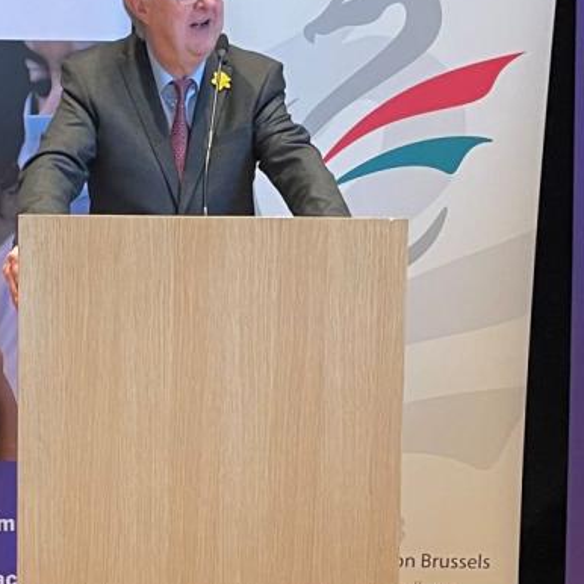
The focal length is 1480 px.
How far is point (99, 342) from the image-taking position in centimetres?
219

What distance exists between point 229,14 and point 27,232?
5.35ft

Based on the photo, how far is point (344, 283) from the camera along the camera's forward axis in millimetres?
2233

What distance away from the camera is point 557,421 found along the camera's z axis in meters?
4.34

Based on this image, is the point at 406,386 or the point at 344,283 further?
the point at 406,386

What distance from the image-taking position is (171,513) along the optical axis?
2235 millimetres

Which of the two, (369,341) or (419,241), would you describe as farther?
(419,241)

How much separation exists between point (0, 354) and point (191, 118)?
109 cm

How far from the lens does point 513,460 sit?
3.84 m

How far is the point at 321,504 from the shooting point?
2268 mm

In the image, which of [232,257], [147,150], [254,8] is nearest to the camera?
[232,257]

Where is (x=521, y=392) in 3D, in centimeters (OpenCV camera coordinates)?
(58, 26, 383)

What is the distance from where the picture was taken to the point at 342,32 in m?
3.70

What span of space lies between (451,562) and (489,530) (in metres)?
0.13

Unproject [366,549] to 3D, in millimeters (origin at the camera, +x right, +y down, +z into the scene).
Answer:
(114, 396, 2281)

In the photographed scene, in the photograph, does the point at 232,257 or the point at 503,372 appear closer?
the point at 232,257

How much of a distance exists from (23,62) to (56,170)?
953 millimetres

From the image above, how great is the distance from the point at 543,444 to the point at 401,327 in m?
2.21

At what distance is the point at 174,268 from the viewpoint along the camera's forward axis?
2193 mm

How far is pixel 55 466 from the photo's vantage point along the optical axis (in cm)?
221

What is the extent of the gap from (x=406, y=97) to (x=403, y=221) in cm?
156

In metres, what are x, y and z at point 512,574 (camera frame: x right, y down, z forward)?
(0.57, 0.73, 3.88)

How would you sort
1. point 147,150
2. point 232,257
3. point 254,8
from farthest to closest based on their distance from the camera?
point 254,8 > point 147,150 > point 232,257
